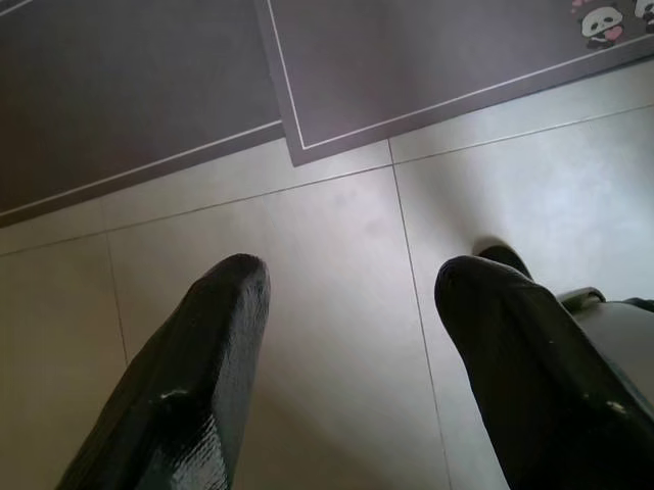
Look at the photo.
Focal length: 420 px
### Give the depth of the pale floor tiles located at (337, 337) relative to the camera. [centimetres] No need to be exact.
67 centimetres.

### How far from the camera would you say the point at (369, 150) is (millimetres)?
640 millimetres.

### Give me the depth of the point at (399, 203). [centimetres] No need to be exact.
63 centimetres.

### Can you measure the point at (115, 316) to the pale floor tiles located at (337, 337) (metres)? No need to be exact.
0.47 metres.

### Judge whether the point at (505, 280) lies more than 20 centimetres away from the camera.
No.

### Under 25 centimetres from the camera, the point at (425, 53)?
No.

